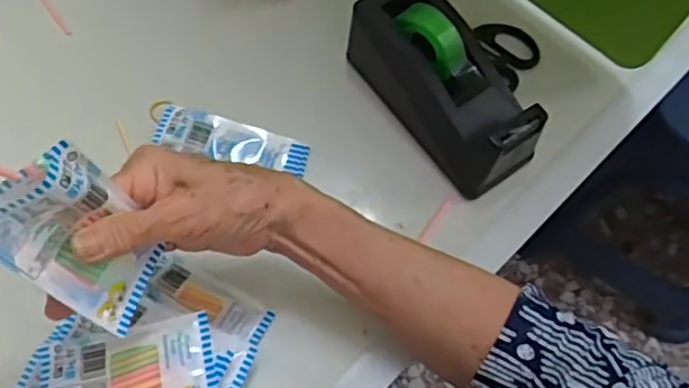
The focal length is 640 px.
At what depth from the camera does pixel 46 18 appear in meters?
0.509

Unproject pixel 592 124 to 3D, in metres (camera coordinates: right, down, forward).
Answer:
(0.180, -0.051, 0.484)

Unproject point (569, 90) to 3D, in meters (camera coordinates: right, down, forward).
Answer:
(0.165, -0.077, 0.489)

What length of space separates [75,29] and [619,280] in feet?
3.043

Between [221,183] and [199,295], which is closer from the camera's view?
[221,183]

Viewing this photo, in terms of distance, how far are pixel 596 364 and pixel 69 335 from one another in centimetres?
30.3

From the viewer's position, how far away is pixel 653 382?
348 mm

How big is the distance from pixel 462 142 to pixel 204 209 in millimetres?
192

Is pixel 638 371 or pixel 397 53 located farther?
pixel 397 53

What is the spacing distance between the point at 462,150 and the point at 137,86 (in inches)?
10.47

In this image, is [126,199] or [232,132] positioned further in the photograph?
[232,132]

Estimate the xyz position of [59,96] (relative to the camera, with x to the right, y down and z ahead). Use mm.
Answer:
(-234, -80, 510)

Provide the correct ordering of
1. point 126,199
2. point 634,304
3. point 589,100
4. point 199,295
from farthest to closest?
point 634,304 → point 589,100 → point 199,295 → point 126,199

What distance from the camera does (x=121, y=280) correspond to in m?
0.337

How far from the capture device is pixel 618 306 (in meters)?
1.119

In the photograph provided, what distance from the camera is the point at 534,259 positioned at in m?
1.129

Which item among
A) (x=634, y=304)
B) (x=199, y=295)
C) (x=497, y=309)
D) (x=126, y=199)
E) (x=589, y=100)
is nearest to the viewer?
(x=126, y=199)

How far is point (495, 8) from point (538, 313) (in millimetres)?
265

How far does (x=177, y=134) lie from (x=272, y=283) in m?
0.128

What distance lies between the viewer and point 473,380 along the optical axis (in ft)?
1.237

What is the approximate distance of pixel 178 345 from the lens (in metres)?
0.374

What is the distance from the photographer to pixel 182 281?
16.91 inches

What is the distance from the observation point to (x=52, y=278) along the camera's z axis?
0.997ft
